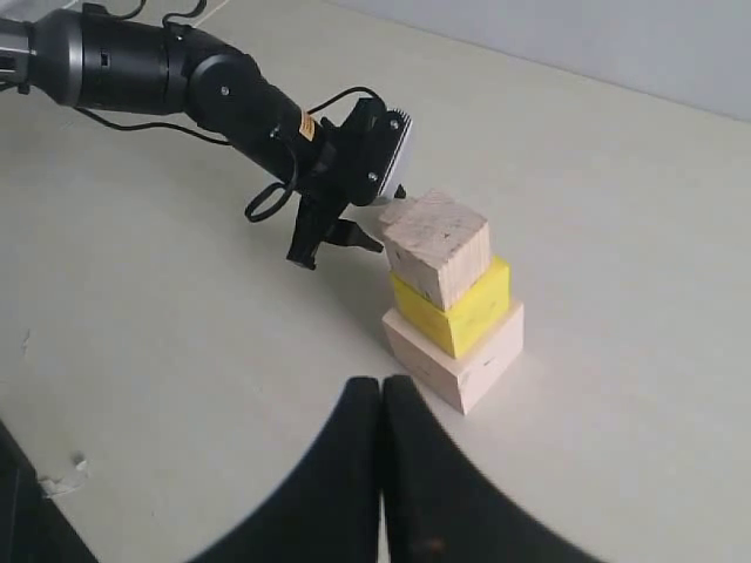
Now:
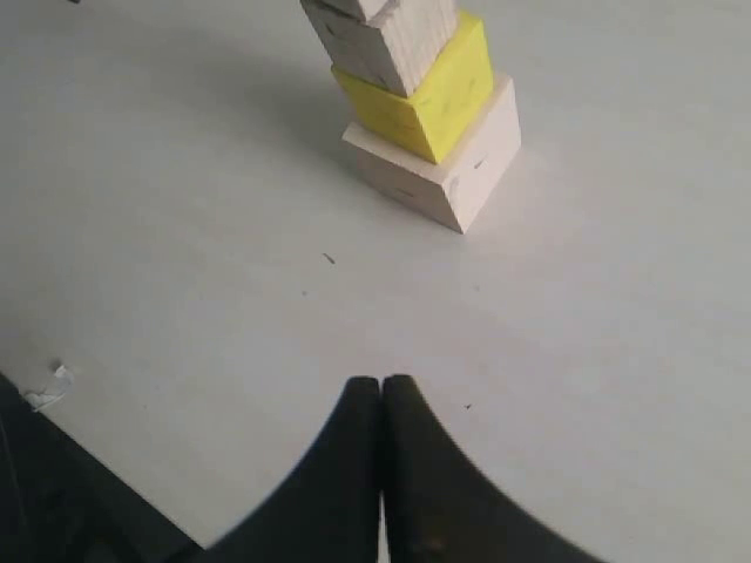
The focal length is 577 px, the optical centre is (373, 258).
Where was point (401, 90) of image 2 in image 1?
[441, 307]
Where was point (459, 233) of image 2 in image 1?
[461, 414]
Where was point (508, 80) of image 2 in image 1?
[520, 305]
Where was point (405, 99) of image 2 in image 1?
[442, 312]
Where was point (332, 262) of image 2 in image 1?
hidden
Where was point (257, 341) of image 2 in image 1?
[267, 474]
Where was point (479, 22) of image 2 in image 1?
[506, 267]
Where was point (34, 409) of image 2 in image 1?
[46, 496]
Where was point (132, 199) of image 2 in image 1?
[182, 321]
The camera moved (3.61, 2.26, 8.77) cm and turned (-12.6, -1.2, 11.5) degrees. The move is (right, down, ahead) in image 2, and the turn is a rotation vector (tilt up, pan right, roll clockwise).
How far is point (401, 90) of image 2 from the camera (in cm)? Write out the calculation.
In image 1: (441, 307)
Lens distortion: small
Corrected for the turn = (441, 307) rotated by (12.6, 1.2, -11.5) degrees = (450, 164)
Shift in y = 164 − 90 = 74 px
Pixels from centre = 164 − 258 = -94 px
Depth = (focal length × move down − pixels from centre × move ahead) ÷ shift = (577 × 2.26 − (-94) × 8.77) ÷ 74 = (1304.02 − (-824.38)) ÷ 74 = 2128.4 ÷ 74 = 28.8 cm
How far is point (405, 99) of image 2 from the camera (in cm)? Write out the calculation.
In image 1: (442, 312)
Lens distortion: small
Corrected for the turn = (442, 312) rotated by (12.6, 1.2, -11.5) degrees = (451, 169)
Shift in y = 169 − 99 = 70 px
Pixels from centre = 169 − 258 = -89 px
Depth = (focal length × move down − pixels from centre × move ahead) ÷ shift = (577 × 2.26 − (-89) × 8.77) ÷ 70 = (1304.02 − (-780.53)) ÷ 70 = 2084.55 ÷ 70 = 29.8 cm
